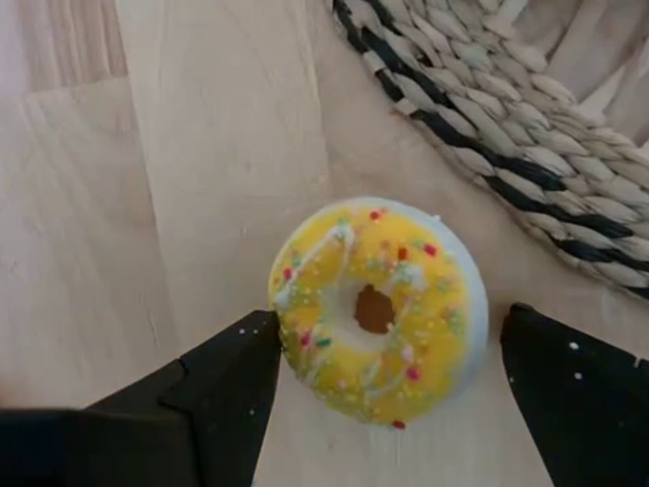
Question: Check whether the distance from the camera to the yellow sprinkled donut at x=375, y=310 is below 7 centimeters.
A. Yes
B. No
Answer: B.

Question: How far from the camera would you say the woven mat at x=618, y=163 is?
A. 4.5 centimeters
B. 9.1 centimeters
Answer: B.

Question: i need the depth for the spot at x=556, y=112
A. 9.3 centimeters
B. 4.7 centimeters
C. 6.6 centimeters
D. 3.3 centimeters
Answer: A.

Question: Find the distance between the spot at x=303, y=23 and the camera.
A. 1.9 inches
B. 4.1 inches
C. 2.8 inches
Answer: B.

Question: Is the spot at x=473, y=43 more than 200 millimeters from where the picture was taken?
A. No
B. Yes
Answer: A.

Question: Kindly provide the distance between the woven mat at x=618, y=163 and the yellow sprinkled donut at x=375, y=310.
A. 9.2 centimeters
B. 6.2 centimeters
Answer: B.

